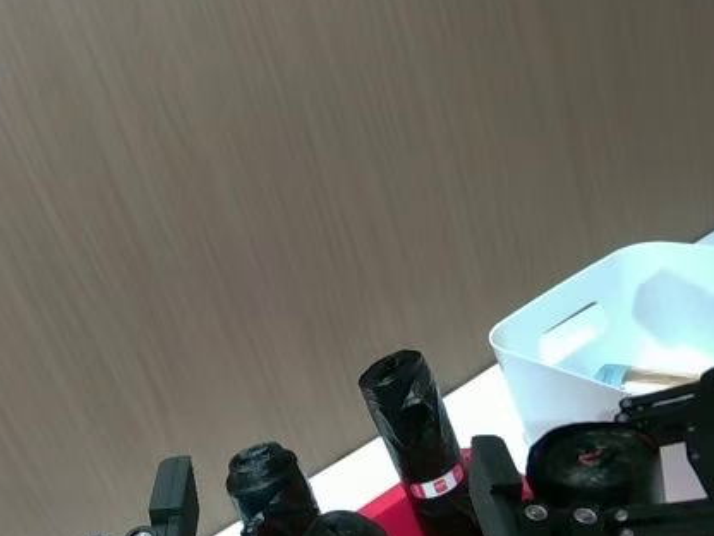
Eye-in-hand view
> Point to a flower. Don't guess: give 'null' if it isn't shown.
null
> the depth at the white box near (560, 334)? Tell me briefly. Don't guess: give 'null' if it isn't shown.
Looks like 561 mm.
